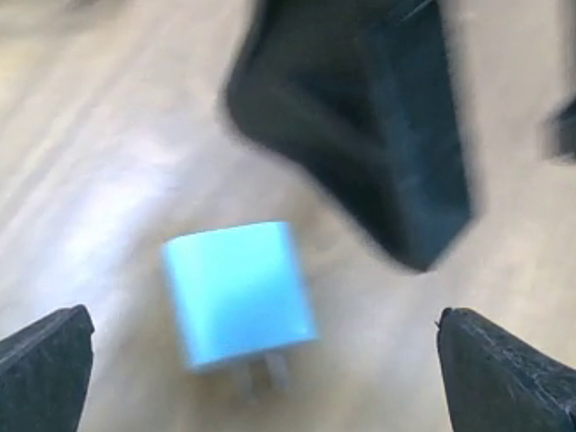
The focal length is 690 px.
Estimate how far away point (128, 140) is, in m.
0.256
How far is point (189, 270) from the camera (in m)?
0.218
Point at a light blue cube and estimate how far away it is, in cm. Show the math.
Pixel: (242, 306)
Edge pixels: (173, 306), (301, 278)
Apparent size = √((301 − 173)² + (306 − 278)²) = 131 px
Real size ≈ 4.3 cm
Depth = focal length × real size ÷ apparent size = 690 × 4.3 ÷ 131 = 22.6 cm
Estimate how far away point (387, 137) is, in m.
0.106
